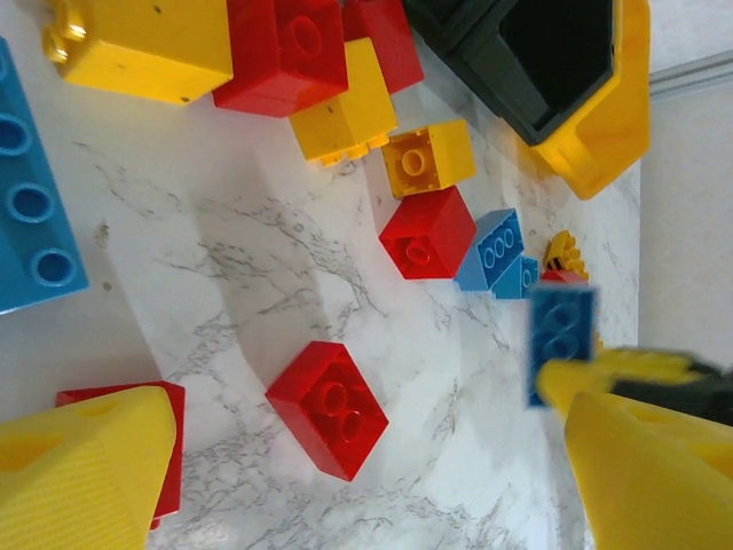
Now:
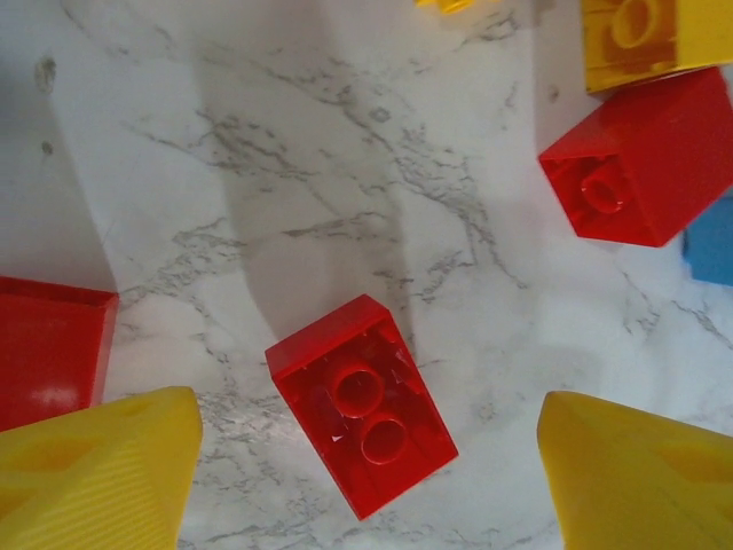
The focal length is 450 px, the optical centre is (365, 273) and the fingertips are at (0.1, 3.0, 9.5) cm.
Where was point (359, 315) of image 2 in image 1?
[324, 351]
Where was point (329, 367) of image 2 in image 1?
[320, 387]
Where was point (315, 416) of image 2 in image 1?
[317, 420]
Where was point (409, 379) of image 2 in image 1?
[357, 384]
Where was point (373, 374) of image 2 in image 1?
[341, 385]
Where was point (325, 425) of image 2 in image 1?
[323, 424]
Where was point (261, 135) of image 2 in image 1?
[237, 252]
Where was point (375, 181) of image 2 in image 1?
[302, 268]
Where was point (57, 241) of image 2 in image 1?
[119, 352]
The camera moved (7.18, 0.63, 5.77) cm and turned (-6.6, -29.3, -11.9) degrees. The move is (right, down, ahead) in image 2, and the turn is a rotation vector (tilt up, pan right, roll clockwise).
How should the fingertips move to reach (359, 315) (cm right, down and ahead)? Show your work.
In image 1: (324, 351)
Lens distortion: small
Corrected for the turn = (324, 351) rotated by (6.6, 29.3, 11.9) degrees = (552, 316)
Parallax in x = 552 − 359 = 193 px
Pixels from centre = 552 − 365 = 187 px
Depth = (focal length × move right − pixels from centre × move ahead) ÷ parallax = (450 × 7.18 − 187 × 5.77) ÷ 193 = (3231 − 1078.99) ÷ 193 = 2152.01 ÷ 193 = 11.2 cm
Right of the camera = (x − centre x) × depth ÷ focal length = (359 − 365) × 11.2 ÷ 450 = -0.1 cm
Down from the camera = (y − centre y) × depth ÷ focal length = (315 − 273) × 11.2 ÷ 450 = 1.0 cm
Offset = (right, down, depth) − fingertips = (-0.1, 1.0, 11.2) − (0.1, 3.0, 9.5) = (-0.2, -2.0, 1.7) cm
Between the fingers? no
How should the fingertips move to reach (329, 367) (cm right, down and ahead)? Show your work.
In image 1: (320, 387)
Lens distortion: small
Corrected for the turn = (320, 387) rotated by (6.6, 29.3, 11.9) degrees = (539, 351)
Parallax in x = 539 − 329 = 210 px
Pixels from centre = 539 − 365 = 174 px
Depth = (focal length × move right − pixels from centre × move ahead) ÷ parallax = (450 × 7.18 − 174 × 5.77) ÷ 210 = (3231 − 1003.98) ÷ 210 = 2227.02 ÷ 210 = 10.6 cm
Right of the camera = (x − centre x) × depth ÷ focal length = (329 − 365) × 10.6 ÷ 450 = -0.8 cm
Down from the camera = (y − centre y) × depth ÷ focal length = (367 − 273) × 10.6 ÷ 450 = 2.2 cm
Offset = (right, down, depth) − fingertips = (-0.8, 2.2, 10.6) − (0.1, 3.0, 9.5) = (-0.9, -0.8, 1.1) cm
Between the fingers? maybe
